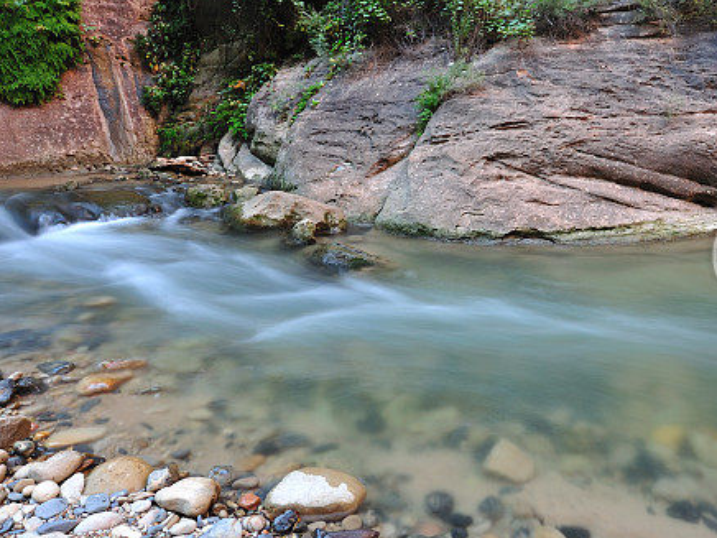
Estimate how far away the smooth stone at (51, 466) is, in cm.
155.5
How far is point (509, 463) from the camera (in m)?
1.61
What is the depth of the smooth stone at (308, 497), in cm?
142.8
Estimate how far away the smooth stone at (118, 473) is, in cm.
153.9
